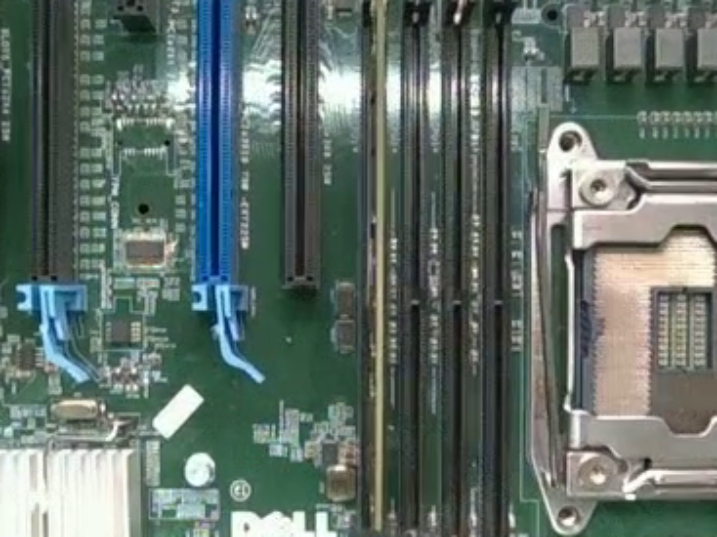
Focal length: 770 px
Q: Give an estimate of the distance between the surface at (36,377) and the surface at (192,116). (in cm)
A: Best guess: 7.7 cm.
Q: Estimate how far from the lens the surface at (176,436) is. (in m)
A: It's roughly 0.190 m from the lens.
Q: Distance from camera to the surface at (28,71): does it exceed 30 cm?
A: no
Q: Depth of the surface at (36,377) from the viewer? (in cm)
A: The camera is 19.1 cm from the surface at (36,377).
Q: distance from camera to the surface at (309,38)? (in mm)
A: I'd estimate 193 mm.
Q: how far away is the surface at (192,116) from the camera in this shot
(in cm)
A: I'd estimate 19.6 cm.
